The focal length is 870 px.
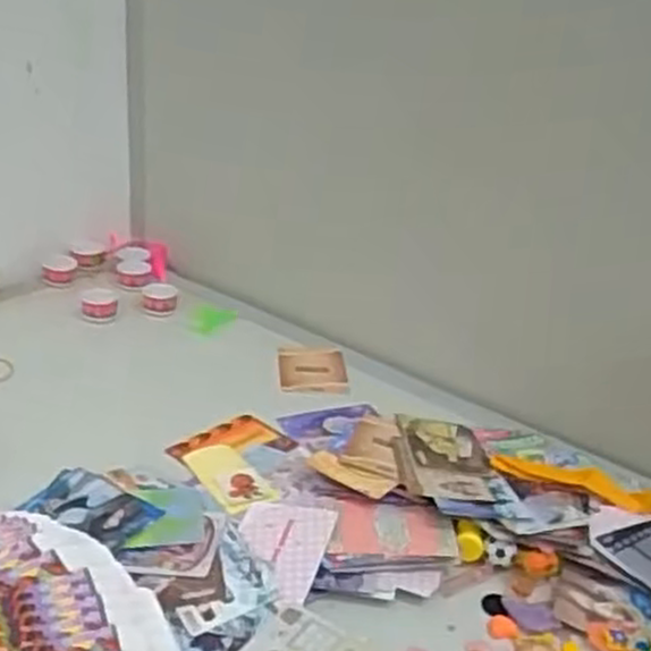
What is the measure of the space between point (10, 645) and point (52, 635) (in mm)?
21

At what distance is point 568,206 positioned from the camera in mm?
498

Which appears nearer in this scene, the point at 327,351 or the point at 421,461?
the point at 421,461

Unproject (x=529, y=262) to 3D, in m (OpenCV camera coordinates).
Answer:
(0.129, -0.039, 0.557)

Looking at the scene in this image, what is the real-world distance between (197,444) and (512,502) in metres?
0.246

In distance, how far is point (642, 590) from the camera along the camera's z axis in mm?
551

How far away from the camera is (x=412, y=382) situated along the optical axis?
2.631 ft

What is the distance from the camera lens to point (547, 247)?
538 mm

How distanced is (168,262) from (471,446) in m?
0.469

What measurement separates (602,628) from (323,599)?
171mm

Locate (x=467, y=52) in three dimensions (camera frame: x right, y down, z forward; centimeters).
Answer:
(5.8, -11.0, 36.1)

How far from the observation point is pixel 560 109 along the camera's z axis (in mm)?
413

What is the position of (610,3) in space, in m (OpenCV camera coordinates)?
(0.110, -0.124, 0.346)

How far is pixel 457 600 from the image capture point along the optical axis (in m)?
0.548

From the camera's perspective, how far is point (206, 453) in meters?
0.667

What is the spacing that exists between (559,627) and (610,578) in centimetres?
6.1

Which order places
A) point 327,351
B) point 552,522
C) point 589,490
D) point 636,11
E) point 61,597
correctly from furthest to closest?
point 327,351, point 589,490, point 552,522, point 61,597, point 636,11

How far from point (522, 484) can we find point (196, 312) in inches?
15.75

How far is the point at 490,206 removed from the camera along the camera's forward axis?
50.1 cm

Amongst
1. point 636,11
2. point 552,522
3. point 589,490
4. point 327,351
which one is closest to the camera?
point 636,11

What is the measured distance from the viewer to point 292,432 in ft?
2.335

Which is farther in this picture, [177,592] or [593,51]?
[177,592]

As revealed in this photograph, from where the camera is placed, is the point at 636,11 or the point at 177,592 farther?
the point at 177,592
